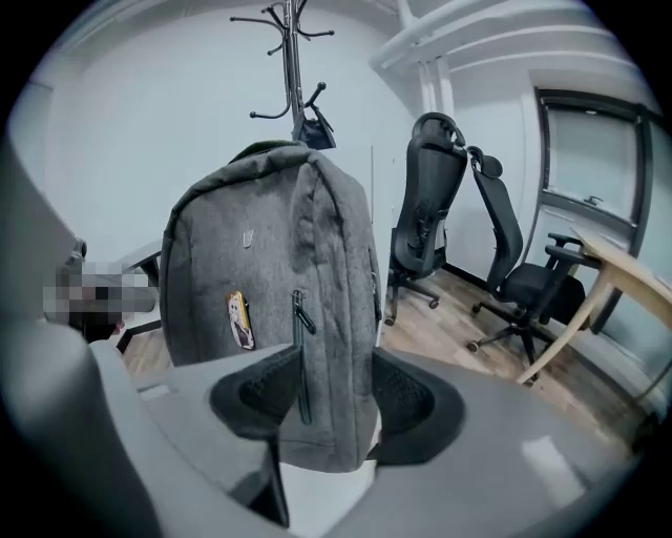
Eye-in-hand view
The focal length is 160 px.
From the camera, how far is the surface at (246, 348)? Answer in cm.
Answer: That's 16.4 centimeters.
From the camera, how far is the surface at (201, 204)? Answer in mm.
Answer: I'd say 169 millimeters.
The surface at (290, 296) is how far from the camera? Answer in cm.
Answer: Somewhere near 15.1 centimeters.
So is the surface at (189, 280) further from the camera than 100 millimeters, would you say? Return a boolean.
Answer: true
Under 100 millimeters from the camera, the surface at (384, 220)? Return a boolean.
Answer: false
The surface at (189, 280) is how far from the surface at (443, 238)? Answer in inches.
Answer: Around 40.7 inches.
